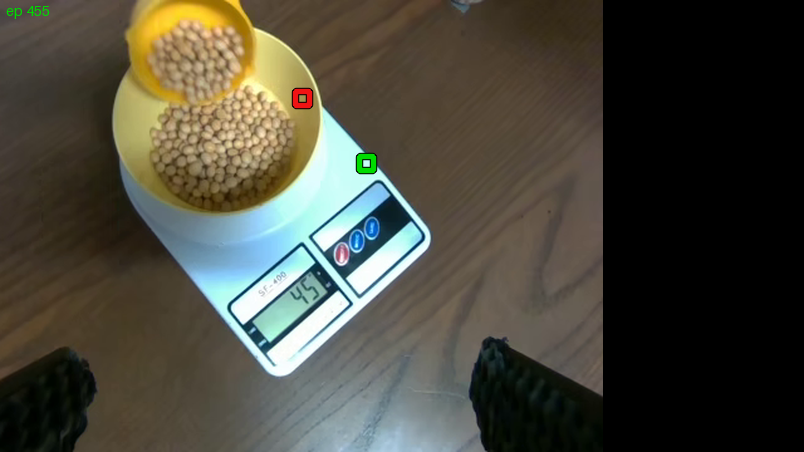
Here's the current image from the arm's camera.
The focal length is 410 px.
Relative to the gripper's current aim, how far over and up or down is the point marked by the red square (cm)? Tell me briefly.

The offset is 1.2 cm to the right and 3.2 cm up.

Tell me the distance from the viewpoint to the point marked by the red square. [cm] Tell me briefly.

25.3 cm or so.

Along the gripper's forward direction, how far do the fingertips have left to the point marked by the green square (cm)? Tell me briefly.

Roughly 21.7 cm.

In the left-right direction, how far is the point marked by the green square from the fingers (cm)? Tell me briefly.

Probably 6.1 cm to the right.

